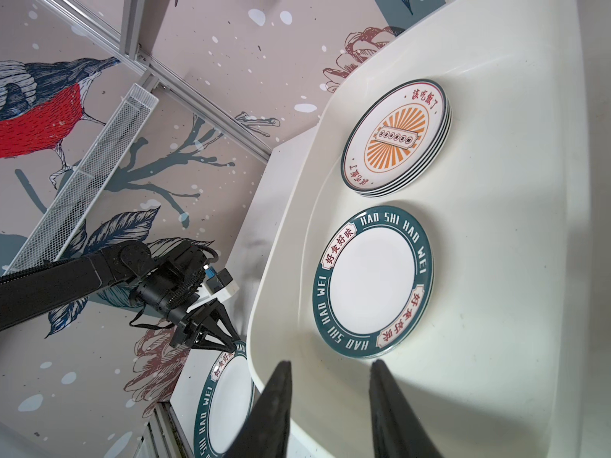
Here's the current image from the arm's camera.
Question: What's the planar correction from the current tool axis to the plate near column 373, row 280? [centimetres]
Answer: The sideways and vertical offset from the gripper's axis to the plate near column 373, row 280 is 6.0 cm to the right and 12.3 cm down.

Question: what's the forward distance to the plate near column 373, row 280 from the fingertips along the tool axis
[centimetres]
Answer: Counting only the direction the gripper points, the plate near column 373, row 280 is ahead of the jaw tips by 20.6 cm.

